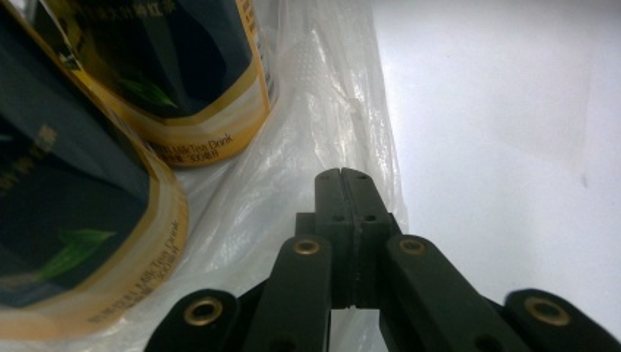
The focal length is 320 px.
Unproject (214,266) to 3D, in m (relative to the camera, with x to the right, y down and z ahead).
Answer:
(-0.027, 0.025, 0.089)

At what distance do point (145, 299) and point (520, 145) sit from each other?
15.1 cm

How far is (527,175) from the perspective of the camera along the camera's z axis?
130 millimetres

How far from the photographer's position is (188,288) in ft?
0.283

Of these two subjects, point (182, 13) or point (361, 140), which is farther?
point (361, 140)

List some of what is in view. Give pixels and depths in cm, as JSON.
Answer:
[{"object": "dark-labelled bottles", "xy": [65, 220], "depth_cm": 6.1}]

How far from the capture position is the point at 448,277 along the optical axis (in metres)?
0.062

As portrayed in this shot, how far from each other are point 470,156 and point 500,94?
0.041 metres

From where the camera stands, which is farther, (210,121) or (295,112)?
(295,112)

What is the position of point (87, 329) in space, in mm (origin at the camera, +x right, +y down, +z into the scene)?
(-60, 41, 85)

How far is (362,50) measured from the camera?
157 millimetres

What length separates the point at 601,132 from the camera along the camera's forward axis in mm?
142

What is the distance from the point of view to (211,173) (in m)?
0.101

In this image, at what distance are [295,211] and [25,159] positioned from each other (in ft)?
0.211

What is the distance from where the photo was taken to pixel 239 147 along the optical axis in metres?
0.099

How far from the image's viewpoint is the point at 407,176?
0.417 feet

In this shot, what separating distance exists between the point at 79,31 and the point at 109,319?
7.6cm

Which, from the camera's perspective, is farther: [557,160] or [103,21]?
[557,160]
